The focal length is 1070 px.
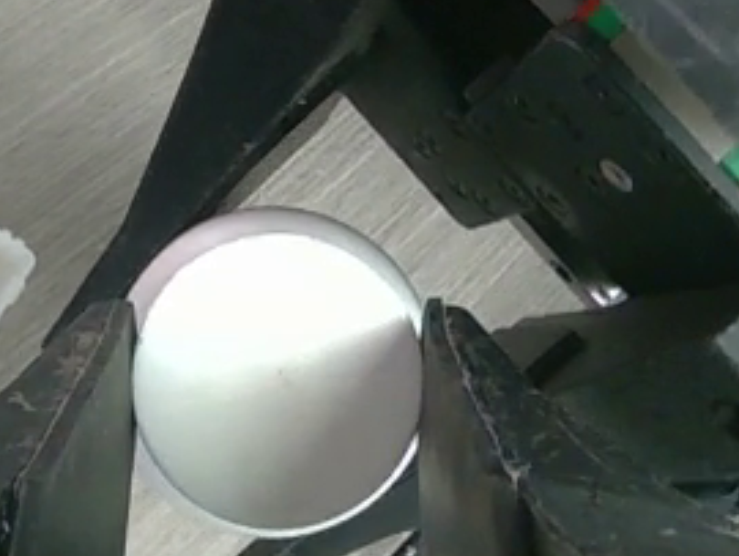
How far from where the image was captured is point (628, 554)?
70 mm

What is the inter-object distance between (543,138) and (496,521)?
76mm

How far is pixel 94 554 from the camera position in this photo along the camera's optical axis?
4.31 inches

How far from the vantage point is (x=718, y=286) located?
0.143 m

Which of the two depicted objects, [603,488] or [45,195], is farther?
[45,195]

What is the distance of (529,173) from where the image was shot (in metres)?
0.167

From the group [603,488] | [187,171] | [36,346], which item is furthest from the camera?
[36,346]

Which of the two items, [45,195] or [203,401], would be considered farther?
[45,195]

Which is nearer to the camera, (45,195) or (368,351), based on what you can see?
(368,351)

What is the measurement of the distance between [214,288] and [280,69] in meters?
0.033

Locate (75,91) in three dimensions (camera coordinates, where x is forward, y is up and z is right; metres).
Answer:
(0.369, 0.066, -0.104)

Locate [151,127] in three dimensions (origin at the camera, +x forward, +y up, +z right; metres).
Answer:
(0.380, 0.054, -0.079)

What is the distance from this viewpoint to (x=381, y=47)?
17.5cm

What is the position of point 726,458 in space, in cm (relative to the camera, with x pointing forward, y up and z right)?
(14.2, -2.3, 4.5)

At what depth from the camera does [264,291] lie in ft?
0.457

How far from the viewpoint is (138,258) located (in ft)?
0.587

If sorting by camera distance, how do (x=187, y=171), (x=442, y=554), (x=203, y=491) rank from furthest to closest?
(x=187, y=171)
(x=203, y=491)
(x=442, y=554)

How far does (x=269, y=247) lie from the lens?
0.139m

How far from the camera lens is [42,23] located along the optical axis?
0.369m

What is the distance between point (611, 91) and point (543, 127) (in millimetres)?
21

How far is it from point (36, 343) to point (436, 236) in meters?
0.162

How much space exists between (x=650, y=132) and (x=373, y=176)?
11.58 inches

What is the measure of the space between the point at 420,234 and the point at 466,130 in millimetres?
252
